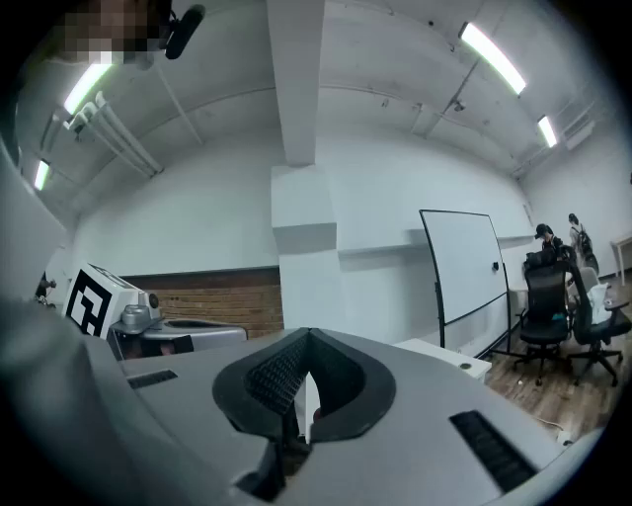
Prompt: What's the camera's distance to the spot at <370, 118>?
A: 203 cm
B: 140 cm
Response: B: 140 cm

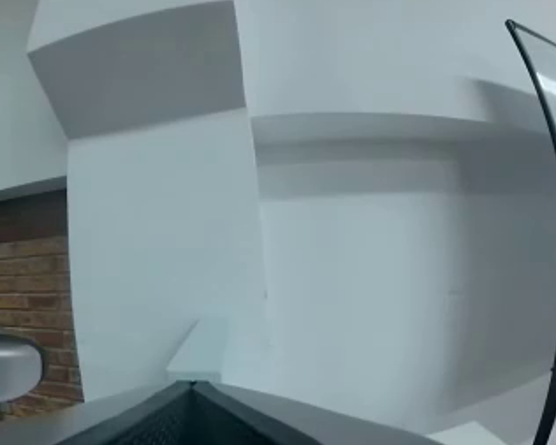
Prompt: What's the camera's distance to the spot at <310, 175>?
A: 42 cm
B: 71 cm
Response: B: 71 cm

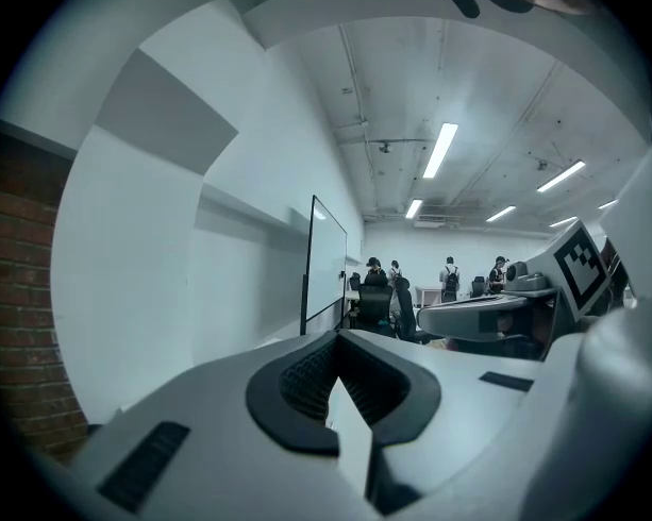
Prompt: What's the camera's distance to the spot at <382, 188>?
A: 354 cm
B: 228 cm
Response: A: 354 cm

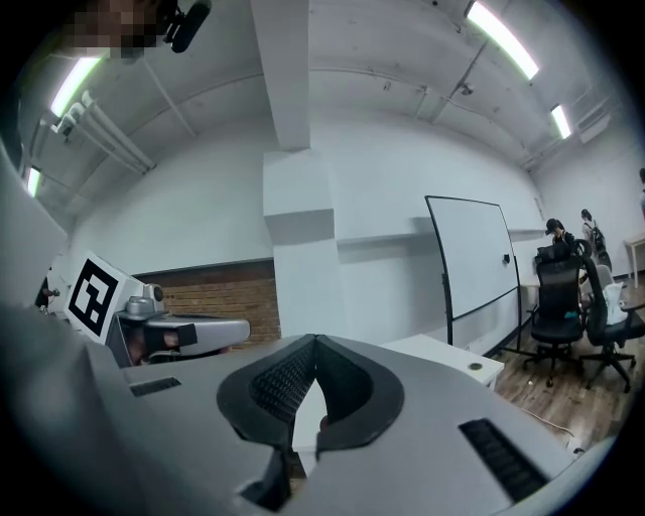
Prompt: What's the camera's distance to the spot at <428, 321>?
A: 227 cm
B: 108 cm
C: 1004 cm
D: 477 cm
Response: B: 108 cm

